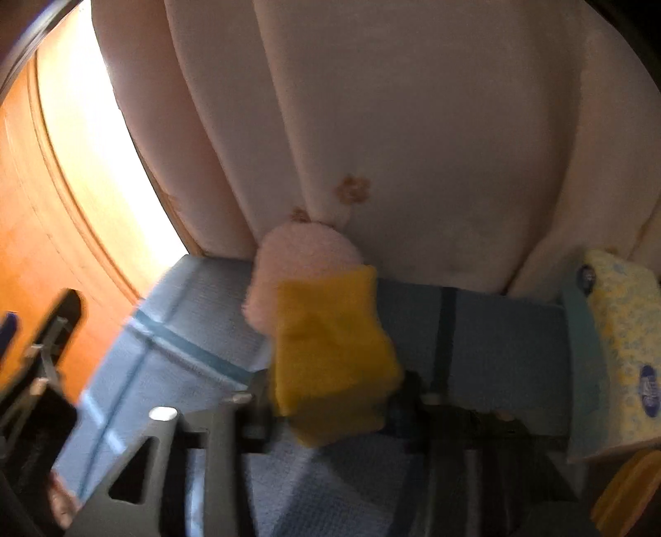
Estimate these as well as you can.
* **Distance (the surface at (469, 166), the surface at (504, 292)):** 4.2 in
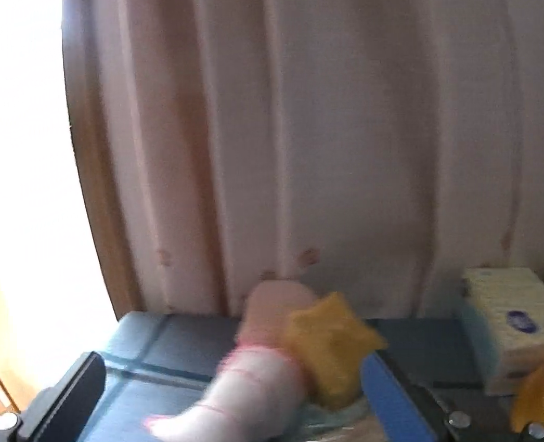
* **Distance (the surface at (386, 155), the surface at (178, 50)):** 7.4 in
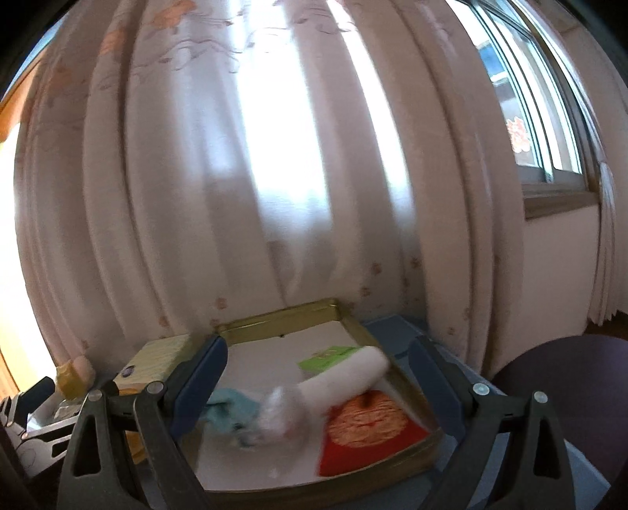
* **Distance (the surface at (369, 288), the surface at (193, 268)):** 10.3 in
